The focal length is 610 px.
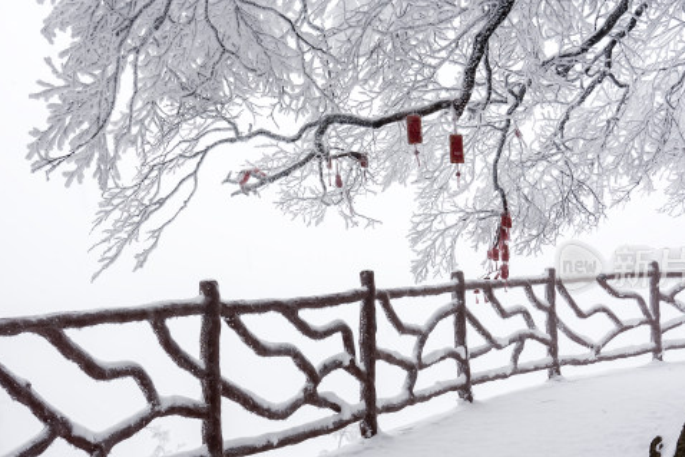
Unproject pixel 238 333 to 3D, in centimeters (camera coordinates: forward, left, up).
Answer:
(458, 80, -80)

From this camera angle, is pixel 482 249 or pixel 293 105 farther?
pixel 482 249

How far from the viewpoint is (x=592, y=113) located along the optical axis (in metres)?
9.27

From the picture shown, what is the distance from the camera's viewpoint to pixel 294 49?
4781 mm

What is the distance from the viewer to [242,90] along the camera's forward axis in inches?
199

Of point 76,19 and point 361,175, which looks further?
point 361,175

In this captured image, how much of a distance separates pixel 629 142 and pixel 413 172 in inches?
116

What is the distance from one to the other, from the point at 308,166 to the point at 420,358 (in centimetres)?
270

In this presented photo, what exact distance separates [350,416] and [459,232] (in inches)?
155

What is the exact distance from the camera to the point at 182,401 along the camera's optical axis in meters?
4.19

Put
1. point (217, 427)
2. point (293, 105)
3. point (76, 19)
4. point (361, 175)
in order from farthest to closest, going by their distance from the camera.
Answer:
1. point (361, 175)
2. point (293, 105)
3. point (217, 427)
4. point (76, 19)

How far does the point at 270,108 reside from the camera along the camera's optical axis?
5.80 m

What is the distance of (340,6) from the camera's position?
228 inches

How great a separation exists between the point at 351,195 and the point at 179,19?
3.91 metres

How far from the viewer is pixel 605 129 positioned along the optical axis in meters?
8.39

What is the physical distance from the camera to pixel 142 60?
183 inches

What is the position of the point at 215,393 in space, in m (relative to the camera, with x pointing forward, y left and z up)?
(4.32, 0.92, -1.20)

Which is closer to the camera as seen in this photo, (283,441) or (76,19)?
(76,19)

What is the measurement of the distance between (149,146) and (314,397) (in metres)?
2.55

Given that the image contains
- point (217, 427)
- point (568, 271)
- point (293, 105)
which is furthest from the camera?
point (568, 271)

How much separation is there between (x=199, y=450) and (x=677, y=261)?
949cm

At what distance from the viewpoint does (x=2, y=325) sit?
128 inches

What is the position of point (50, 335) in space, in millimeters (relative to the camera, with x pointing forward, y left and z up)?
(3491, 1733, -638)
